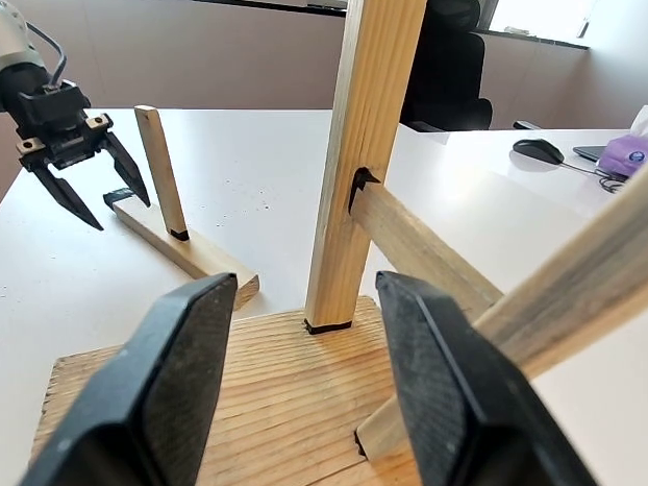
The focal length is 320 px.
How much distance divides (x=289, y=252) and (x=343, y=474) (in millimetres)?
222

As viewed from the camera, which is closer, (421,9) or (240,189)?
(421,9)

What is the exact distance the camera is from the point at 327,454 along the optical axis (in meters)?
0.166

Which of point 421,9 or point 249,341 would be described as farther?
point 249,341

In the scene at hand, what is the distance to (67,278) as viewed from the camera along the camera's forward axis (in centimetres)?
28.1

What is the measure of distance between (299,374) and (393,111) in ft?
0.556

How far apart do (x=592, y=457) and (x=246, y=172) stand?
0.489 metres

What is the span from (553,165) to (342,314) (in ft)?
2.229

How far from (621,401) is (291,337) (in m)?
0.261

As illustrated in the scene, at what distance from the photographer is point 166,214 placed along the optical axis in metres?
0.303

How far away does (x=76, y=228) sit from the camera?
0.342 m

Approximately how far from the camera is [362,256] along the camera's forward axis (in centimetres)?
21.6

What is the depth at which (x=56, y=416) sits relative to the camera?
168mm

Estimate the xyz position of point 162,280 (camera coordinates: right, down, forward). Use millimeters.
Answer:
(-152, 35, 293)

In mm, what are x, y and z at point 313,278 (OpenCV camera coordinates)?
(-8, 26, 222)

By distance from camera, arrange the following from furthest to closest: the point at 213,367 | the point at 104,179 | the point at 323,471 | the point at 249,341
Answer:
the point at 104,179
the point at 249,341
the point at 323,471
the point at 213,367

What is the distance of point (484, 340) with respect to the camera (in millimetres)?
64

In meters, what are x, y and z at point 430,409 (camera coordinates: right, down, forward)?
(0.022, 0.035, 0.065)

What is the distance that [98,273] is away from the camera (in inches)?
11.44

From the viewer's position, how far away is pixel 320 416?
181 millimetres

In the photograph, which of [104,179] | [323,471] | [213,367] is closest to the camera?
[213,367]

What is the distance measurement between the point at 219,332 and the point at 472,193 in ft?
1.710

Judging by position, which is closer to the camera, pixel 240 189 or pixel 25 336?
pixel 25 336
